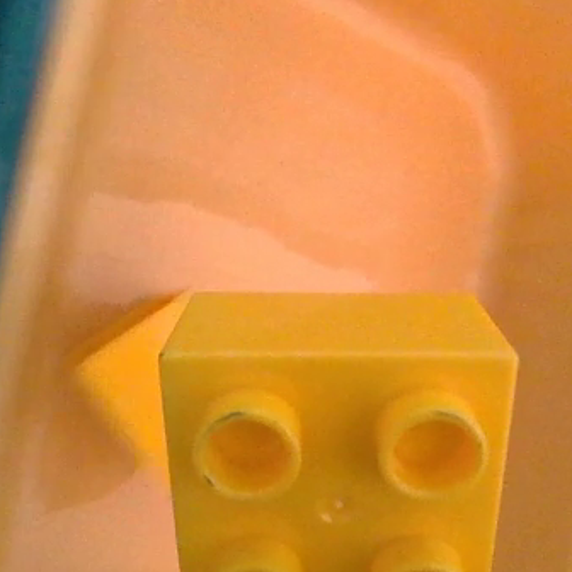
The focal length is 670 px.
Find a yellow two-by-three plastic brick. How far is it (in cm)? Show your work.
Position in the image: (336, 423)
Edges: (176, 522), (494, 522)
Apparent span = 494 − 176 = 318 px
Real span ≈ 3.1 cm
Distance = focal length × real span ÷ apparent span = 670 × 3.1 ÷ 318 = 6.5 cm
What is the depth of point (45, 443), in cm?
17.5
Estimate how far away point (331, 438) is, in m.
0.062
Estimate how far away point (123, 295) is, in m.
0.182
